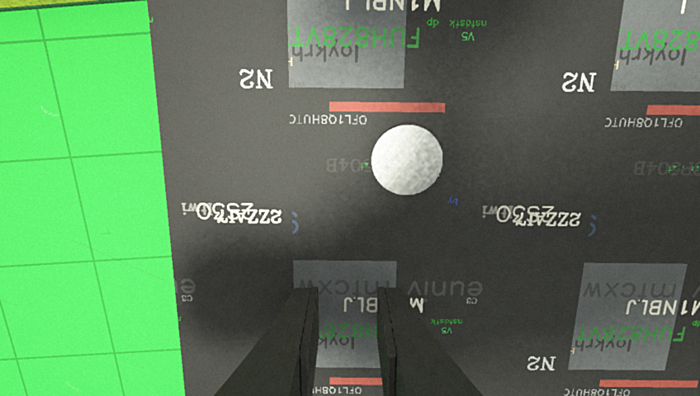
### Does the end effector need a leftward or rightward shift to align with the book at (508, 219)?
right

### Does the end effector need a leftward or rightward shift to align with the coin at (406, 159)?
right

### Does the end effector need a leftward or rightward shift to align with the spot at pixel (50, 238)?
left

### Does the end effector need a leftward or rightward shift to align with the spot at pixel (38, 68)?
left

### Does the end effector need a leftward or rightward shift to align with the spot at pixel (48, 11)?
left

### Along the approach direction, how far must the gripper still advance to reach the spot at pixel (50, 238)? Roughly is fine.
0.03 m

